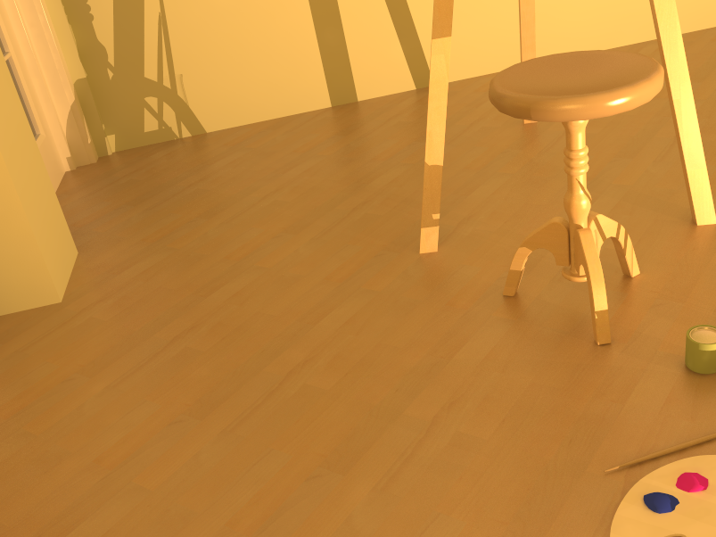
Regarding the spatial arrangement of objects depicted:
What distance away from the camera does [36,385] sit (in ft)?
6.37

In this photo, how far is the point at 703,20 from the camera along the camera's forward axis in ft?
12.3

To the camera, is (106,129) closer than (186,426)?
No

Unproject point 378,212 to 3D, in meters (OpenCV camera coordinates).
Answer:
(0.07, -0.18, 2.52)

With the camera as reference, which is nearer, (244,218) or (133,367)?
(133,367)

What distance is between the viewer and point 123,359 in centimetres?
198

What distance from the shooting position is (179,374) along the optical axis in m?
1.88

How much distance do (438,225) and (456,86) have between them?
62.6 inches

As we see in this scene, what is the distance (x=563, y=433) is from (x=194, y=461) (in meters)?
0.73

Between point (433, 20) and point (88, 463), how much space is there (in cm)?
133

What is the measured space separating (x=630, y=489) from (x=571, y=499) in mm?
101

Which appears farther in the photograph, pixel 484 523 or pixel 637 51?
pixel 637 51

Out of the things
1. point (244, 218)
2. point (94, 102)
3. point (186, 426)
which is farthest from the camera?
point (94, 102)

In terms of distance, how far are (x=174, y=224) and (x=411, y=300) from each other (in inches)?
41.6

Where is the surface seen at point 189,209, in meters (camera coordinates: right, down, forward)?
(-0.60, -0.21, 2.81)

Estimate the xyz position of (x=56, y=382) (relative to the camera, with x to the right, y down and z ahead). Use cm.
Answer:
(-74, 28, 194)

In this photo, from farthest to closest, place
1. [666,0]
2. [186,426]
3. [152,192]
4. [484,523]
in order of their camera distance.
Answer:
[152,192], [666,0], [186,426], [484,523]

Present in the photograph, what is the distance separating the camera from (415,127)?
319 centimetres

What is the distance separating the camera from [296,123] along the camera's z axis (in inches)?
138

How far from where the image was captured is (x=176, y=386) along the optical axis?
6.03 ft

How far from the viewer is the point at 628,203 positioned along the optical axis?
228 cm

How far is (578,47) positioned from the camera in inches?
146

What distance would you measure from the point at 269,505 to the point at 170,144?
2.40m
